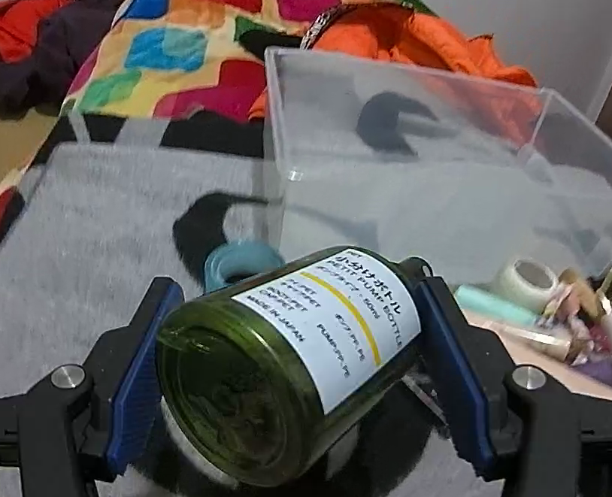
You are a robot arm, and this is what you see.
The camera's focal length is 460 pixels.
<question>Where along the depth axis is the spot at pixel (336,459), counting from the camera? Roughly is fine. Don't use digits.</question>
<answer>Seventeen centimetres.</answer>
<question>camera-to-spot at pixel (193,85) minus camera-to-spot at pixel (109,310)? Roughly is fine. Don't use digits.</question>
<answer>Thirty-nine centimetres.</answer>
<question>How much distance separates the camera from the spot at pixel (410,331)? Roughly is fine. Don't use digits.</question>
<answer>Ten centimetres.</answer>
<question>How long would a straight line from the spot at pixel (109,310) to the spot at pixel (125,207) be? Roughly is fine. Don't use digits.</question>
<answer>Eight centimetres.</answer>
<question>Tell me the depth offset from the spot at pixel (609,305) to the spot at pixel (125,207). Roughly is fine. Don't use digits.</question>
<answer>Five centimetres.</answer>
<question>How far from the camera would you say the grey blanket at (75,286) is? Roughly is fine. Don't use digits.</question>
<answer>Twenty-one centimetres.</answer>
